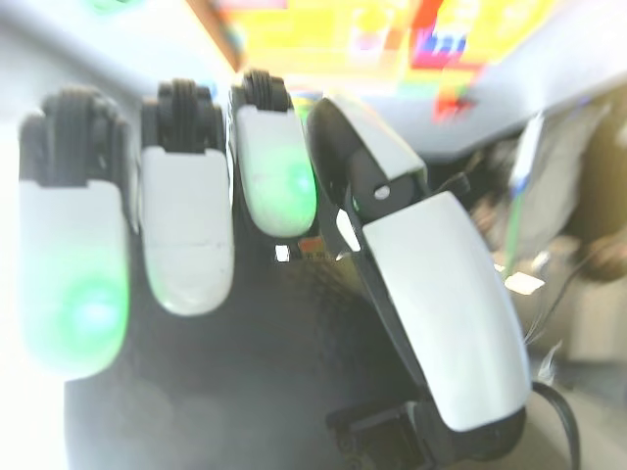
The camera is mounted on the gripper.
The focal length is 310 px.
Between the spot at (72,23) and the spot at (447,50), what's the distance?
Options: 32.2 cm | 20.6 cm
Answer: 32.2 cm
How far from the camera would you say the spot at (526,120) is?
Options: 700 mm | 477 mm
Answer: 477 mm
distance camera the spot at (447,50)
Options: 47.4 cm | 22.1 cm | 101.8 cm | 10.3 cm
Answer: 22.1 cm
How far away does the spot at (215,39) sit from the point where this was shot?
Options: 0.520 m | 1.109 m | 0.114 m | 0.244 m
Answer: 0.244 m
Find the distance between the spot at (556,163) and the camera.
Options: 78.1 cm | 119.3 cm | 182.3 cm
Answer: 119.3 cm
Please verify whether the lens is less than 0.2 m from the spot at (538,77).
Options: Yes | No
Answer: No
